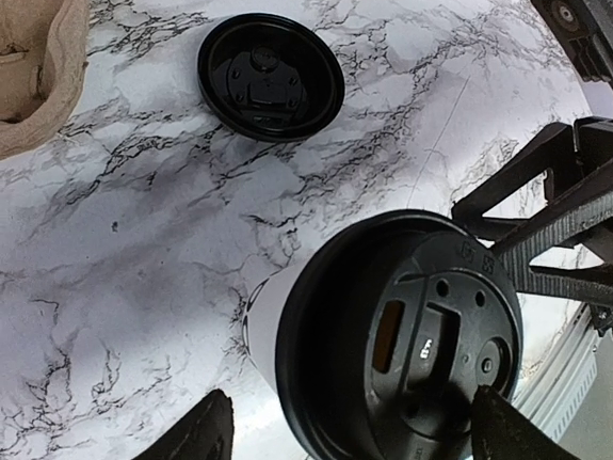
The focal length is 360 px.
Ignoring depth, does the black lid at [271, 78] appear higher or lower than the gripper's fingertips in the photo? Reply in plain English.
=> The black lid at [271, 78] is higher in the photo.
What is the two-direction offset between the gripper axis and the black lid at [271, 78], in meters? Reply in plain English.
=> To center the black lid at [271, 78] on the tool axis, the gripper moves 0.050 m left and 0.081 m up.
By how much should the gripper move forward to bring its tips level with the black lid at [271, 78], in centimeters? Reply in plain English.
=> Measured along the approach axis, the fingertips are short of the black lid at [271, 78] by 16.8 cm.
